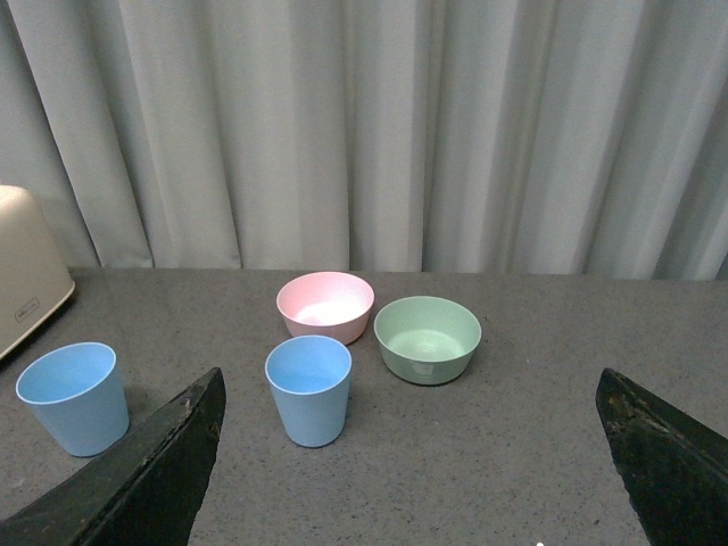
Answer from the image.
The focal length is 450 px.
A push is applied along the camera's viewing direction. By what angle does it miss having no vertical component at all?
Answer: Approx. 29°.
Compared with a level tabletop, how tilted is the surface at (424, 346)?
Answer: Approx. 9°.
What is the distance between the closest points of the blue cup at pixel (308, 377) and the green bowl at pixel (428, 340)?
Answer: Approx. 5.7cm.
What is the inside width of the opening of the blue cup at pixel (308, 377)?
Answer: Approx. 7.2cm.
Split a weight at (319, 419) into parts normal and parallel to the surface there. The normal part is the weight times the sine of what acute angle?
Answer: Approx. 9°.
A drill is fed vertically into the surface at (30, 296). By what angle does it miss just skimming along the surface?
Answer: Approx. 0°.
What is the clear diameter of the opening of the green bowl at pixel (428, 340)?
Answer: Approx. 11.3cm.
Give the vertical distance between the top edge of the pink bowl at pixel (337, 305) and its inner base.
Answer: Approx. 4.4cm.
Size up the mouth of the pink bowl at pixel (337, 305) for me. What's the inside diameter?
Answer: Approx. 11.4cm.
